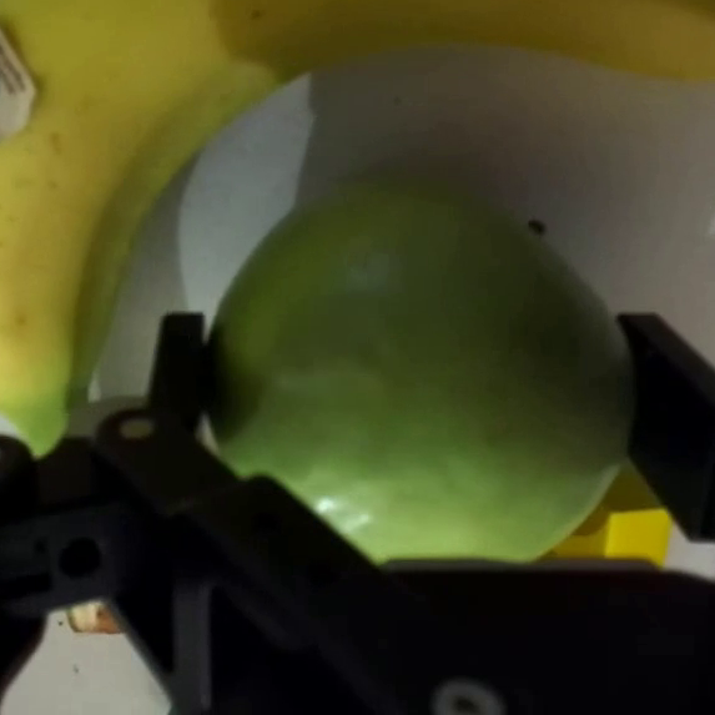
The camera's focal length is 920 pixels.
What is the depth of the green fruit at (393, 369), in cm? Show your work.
Real size ≈ 6.7 cm
Edge pixels: (215, 369), (629, 371)
Size in pixels = √((629 - 215)² + (371 - 369)²) = 414 px
Distance from the camera = focal length × real size / size in pixels = 920 × 6.7 / 414 = 14.9 cm
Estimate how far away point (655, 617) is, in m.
0.089
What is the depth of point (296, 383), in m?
0.142
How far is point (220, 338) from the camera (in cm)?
15.4
